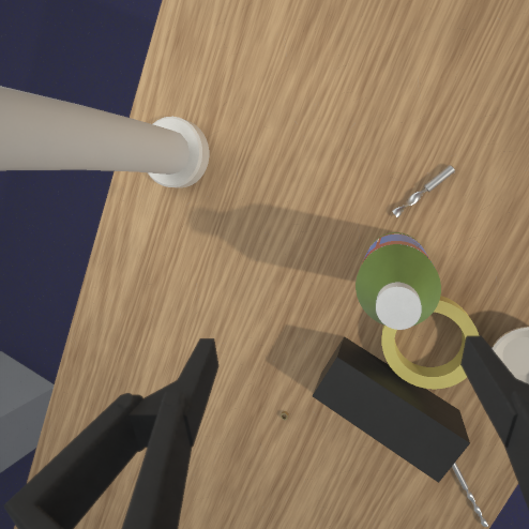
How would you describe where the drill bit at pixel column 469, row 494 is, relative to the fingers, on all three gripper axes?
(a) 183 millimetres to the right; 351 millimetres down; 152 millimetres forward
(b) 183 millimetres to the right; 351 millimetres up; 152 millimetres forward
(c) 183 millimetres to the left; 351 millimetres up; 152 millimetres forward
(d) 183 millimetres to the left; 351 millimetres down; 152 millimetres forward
(a) 183 millimetres to the right; 351 millimetres down; 152 millimetres forward
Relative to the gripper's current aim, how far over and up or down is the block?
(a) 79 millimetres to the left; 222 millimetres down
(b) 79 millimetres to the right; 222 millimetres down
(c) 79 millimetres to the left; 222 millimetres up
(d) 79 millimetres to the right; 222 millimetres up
(b) 79 millimetres to the right; 222 millimetres down
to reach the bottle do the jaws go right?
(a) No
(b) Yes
(b) Yes
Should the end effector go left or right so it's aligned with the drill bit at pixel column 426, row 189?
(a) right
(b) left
(a) right
